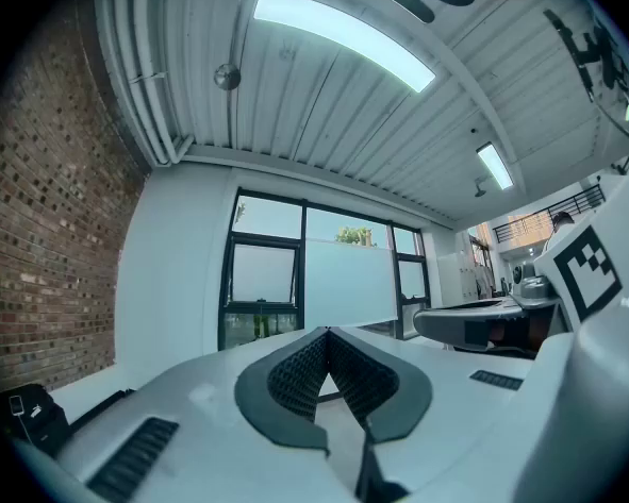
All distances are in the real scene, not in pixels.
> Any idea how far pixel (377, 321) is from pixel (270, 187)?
About 2.52 meters.
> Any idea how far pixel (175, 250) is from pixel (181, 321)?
About 0.70 meters.
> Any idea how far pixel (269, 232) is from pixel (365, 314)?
About 1.81 meters.
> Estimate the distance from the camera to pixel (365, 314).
About 2.24 meters from the camera.
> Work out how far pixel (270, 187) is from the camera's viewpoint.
2.06 meters.
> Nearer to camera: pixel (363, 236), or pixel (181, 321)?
Pixel (181, 321), I think.
